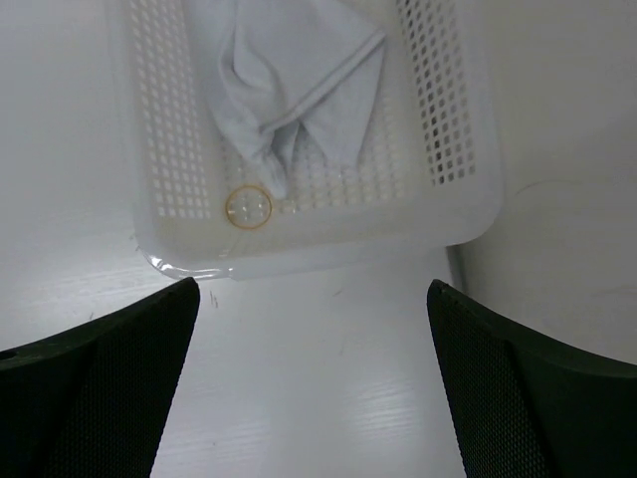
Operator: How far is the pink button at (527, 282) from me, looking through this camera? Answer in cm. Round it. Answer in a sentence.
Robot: This image doesn't seem to have a pink button in it.
